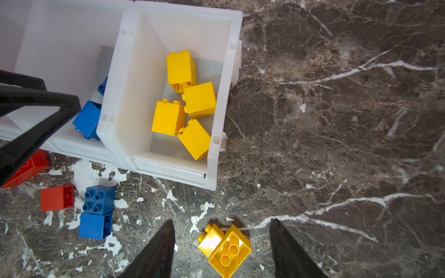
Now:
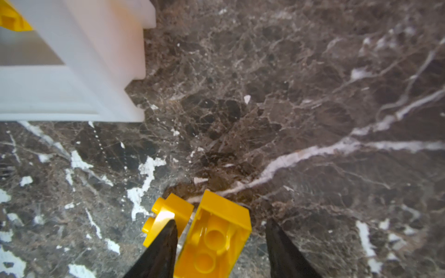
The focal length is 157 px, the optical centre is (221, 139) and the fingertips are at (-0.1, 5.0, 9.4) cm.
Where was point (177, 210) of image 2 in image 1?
[218, 232]
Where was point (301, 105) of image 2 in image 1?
[282, 194]
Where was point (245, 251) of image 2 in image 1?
[246, 265]
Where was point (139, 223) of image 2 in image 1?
[193, 236]
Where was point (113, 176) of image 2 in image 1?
[186, 207]
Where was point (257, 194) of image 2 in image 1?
[257, 233]
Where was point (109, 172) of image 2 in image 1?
[185, 205]
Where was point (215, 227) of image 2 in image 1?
[234, 243]
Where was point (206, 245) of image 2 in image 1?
[228, 252]
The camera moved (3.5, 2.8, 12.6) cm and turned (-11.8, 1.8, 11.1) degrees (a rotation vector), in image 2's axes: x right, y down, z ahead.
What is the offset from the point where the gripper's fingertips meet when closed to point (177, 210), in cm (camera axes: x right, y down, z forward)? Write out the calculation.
Same point in image 1: (218, 232)
Lens distortion: small
Corrected for the turn = (218, 232) rotated by (11.8, -1.8, -11.1) degrees = (227, 192)
Parallax in x = 227 - 177 = 50 px
Pixels from centre = 227 - 221 = 6 px
Depth = (focal length × move right - pixels from centre × move ahead) / parallax = (157 × 3.5 - 6 × 12.6) / 50 = (549.5 - 75.6) / 50 = 473.9 / 50 = 9.5 cm
Right of the camera ≈ -2.7 cm
Down from the camera ≈ 4.0 cm
From the fingertips = (right, down, depth) - fingertips = (-2.7, 4.0, 9.5) - (-0.1, 5.0, 9.4) = (-2.6, -1.0, 0.1) cm
Between the fingers? maybe
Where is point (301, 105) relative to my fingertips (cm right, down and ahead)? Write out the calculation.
Same point in image 1: (282, 194)
Lens distortion: small, but non-square pixels can throw off triangulation
Depth by eye ≈ 9.8 cm
Right of the camera = (x - centre x) × depth / focal length = (301 - 221) × 9.8 / 157 = 5.0 cm
Down from the camera = (y - centre y) × depth / focal length = (105 - 139) × 9.8 / 157 = -2.1 cm
From the fingertips = (right, down, depth) - fingertips = (5.0, -2.1, 9.8) - (-0.1, 5.0, 9.4) = (5.1, -7.1, 0.4) cm
Between the fingers? no
